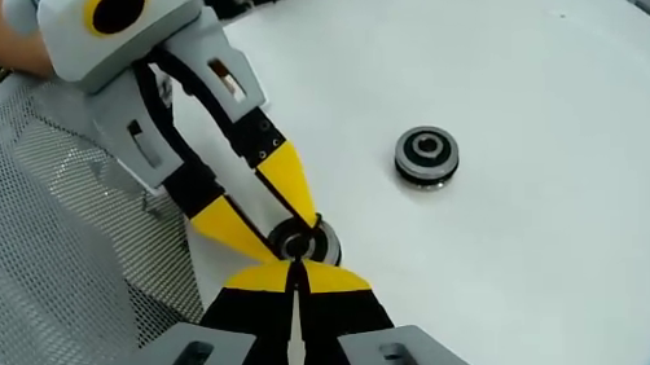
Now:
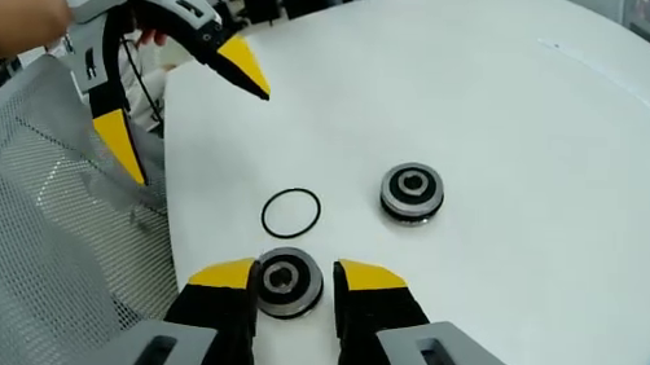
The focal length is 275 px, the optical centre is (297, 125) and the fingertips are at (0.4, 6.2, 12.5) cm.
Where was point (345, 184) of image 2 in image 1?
[357, 149]
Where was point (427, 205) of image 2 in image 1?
[443, 168]
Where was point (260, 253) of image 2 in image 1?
[275, 225]
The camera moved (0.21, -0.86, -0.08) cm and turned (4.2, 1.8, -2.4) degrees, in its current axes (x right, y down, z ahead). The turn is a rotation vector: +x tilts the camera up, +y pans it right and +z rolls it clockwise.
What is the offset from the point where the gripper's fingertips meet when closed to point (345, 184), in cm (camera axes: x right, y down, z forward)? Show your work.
Match in image 1: (357, 149)
Lens distortion: too large to triangulate
Depth by eye ≈ 19.9 cm
Right of the camera ≈ 3.6 cm
Down from the camera ≈ 4.4 cm
Offset = (right, down, depth) - fingertips = (3.6, 4.4, 19.9) - (0.4, 6.2, 12.5) = (3.2, -1.8, 7.4) cm
Is that point where the fingertips would close? no
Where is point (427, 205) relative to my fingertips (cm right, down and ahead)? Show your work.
Match in image 1: (443, 168)
Lens distortion: too large to triangulate
Depth by eye ≈ 14.6 cm
Right of the camera ≈ 7.8 cm
Down from the camera ≈ 4.8 cm
Offset = (right, down, depth) - fingertips = (7.8, 4.8, 14.6) - (0.4, 6.2, 12.5) = (7.4, -1.4, 2.1) cm
Is that point where the fingertips would close? no
